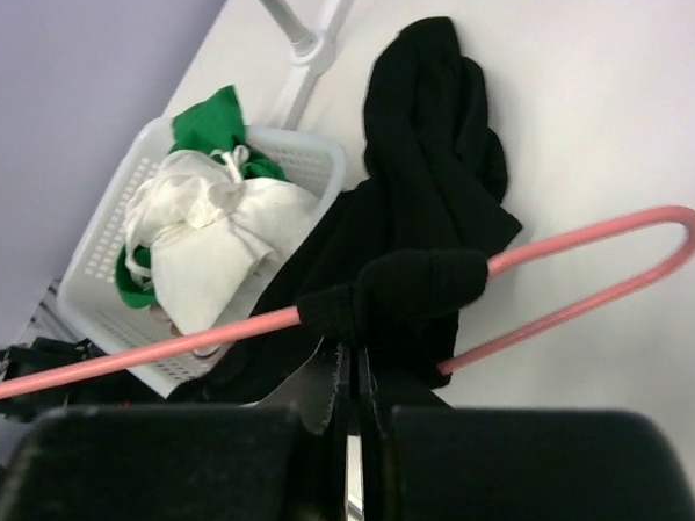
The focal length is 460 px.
the surface at (359, 7) distance from lens: 615 mm
camera-to-perforated white plastic basket located at (111, 236) distance: 578 mm
depth at the surface at (681, 321): 309 mm
the surface at (22, 471) vs the surface at (391, 34) nearer: the surface at (22, 471)
lens-to-surface at (108, 122) distance: 775 mm
